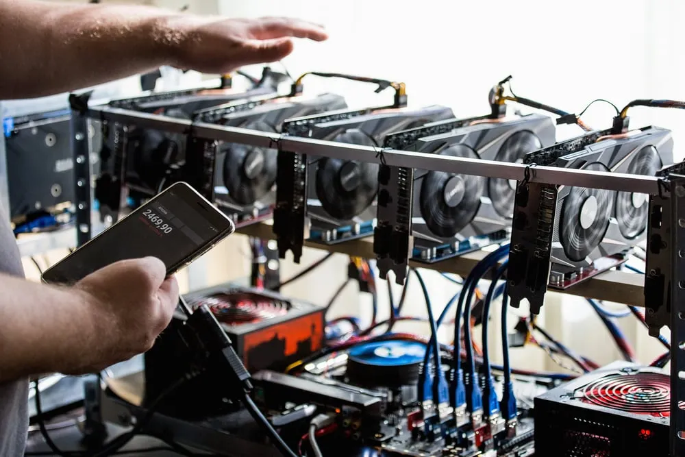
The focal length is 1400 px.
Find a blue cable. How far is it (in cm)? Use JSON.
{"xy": [467, 336], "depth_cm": 129.4}
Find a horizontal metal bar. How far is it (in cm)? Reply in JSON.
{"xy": [386, 157], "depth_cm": 124.3}
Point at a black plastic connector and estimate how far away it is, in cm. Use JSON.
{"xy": [218, 349], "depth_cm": 126.5}
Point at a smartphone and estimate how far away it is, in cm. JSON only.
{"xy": [150, 236], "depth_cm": 115.3}
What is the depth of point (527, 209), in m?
1.162
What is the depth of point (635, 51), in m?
1.657
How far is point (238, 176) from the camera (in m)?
1.442
